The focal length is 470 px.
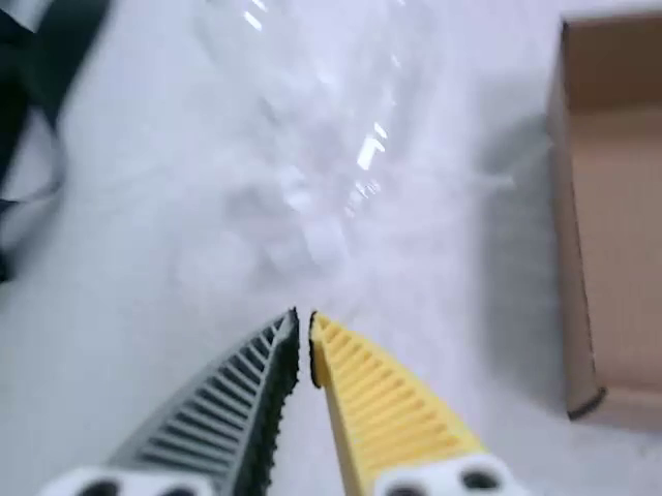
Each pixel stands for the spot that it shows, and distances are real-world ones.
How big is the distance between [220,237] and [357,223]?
73 millimetres

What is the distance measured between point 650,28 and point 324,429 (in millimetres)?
213

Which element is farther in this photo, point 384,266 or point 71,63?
point 71,63

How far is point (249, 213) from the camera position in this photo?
245mm

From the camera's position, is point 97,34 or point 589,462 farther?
point 97,34

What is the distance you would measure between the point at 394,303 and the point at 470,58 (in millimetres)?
135

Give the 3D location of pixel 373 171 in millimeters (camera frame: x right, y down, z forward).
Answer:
(26, -36, 236)

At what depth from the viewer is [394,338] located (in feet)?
0.688

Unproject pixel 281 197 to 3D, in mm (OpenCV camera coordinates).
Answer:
(-21, -23, 241)

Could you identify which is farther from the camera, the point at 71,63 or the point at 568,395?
the point at 71,63

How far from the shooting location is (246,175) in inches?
10.00

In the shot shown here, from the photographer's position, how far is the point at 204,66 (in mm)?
286

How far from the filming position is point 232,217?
24.8 centimetres

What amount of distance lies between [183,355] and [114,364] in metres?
0.038

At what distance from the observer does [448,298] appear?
209 mm

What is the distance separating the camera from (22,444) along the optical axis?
243mm

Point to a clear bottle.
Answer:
[331, 124]

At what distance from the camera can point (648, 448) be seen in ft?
0.596
